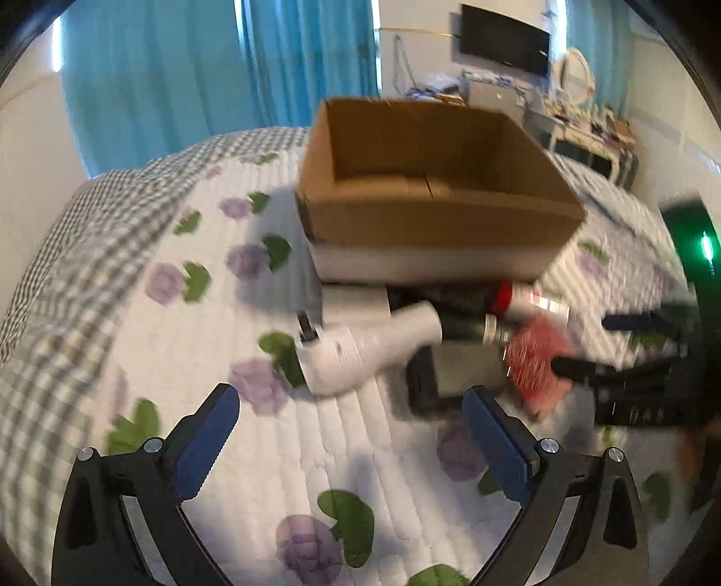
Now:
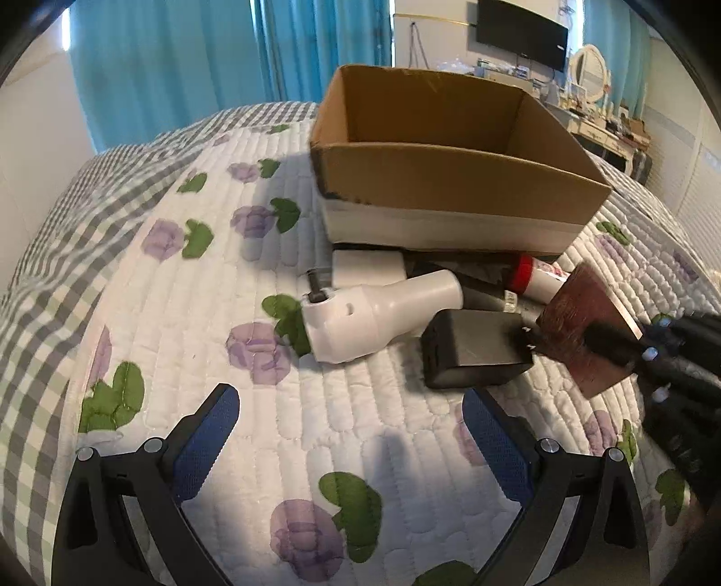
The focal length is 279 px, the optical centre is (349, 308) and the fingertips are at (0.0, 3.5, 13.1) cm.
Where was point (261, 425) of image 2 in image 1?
[263, 451]
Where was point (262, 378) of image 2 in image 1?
[263, 409]
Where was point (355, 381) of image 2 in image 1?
[346, 409]
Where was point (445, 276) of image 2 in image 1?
[426, 311]
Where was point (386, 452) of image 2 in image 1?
[376, 471]
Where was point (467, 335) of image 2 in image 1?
[446, 367]
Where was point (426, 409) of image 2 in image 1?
[410, 431]
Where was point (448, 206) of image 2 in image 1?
[428, 245]
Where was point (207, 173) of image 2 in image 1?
[201, 212]
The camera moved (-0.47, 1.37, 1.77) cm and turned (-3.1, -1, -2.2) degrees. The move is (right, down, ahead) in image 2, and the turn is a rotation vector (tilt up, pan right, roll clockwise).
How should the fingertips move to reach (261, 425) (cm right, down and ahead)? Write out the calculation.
Match in image 1: (263, 451)
Lens distortion: too large to triangulate
Depth ≈ 13.5 cm
Right of the camera ≈ -4.7 cm
Down from the camera ≈ 6.3 cm
From the fingertips = (right, down, depth) - fingertips = (-4.7, 6.3, 13.5) - (0.0, 3.5, 13.1) = (-4.7, 2.8, 0.4) cm
Would the fingertips close on that exact spot? no
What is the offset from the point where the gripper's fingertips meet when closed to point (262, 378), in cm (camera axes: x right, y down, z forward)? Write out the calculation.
Match in image 1: (263, 409)
Lens distortion: too large to triangulate
Depth ≈ 15.1 cm
Right of the camera ≈ -5.0 cm
Down from the camera ≈ 4.0 cm
From the fingertips = (right, down, depth) - fingertips = (-5.0, 4.0, 15.1) - (0.0, 3.5, 13.1) = (-5.0, 0.5, 2.0) cm
Would the fingertips close on that exact spot? no
